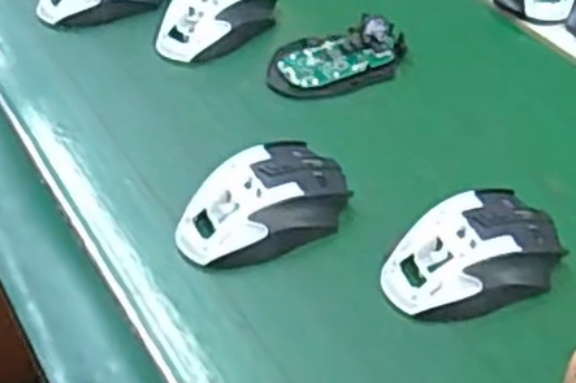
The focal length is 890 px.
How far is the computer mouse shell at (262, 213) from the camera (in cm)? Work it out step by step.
Edges: (174, 240), (341, 167)
Real size ≈ 11.9 cm
Apparent size = sqrt((341 - 174)^2 + (240 - 167)^2) = 182 px
Distance from the camera = focal length * real size / apparent size = 890 * 11.9 / 182 = 58.2 cm
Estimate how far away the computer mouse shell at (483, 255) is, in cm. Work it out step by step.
Edges: (380, 289), (553, 222)
Real size ≈ 11.4 cm
Apparent size = sqrt((553 - 380)^2 + (289 - 222)^2) = 186 px
Distance from the camera = focal length * real size / apparent size = 890 * 11.4 / 186 = 54.5 cm
